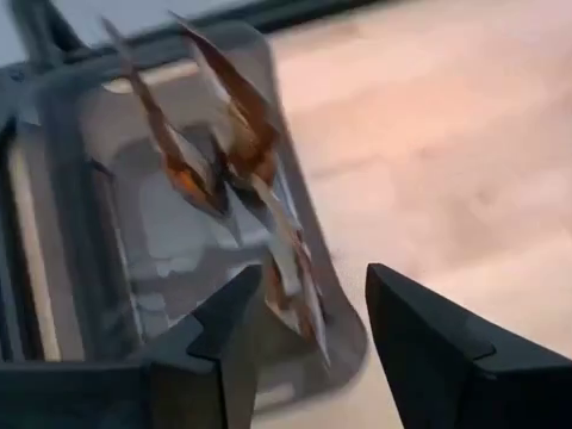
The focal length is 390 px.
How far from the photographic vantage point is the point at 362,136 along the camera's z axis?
10.92 inches

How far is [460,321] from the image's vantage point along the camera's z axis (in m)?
0.071

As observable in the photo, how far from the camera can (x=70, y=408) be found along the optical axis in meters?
0.035

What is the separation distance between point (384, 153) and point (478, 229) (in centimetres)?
8.2

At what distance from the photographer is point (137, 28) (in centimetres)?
28.5

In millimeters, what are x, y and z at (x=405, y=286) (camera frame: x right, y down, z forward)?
(27, 16, 88)

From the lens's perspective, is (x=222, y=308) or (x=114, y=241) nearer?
(x=222, y=308)

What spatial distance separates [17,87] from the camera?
10.30 inches

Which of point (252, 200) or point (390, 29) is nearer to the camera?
point (252, 200)

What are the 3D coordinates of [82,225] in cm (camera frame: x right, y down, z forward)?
(-13.5, 0.8, 25.2)

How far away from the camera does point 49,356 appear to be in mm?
247

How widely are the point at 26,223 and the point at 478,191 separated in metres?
0.316

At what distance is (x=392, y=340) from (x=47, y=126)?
269mm

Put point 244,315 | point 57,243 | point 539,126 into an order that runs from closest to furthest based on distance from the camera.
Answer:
1. point 244,315
2. point 57,243
3. point 539,126

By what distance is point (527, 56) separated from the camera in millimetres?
291

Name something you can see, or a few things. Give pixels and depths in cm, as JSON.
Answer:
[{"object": "dark bin", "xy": [72, 227], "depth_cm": 24.8}]

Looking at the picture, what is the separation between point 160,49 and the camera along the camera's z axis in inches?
10.73

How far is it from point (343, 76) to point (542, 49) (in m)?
0.151
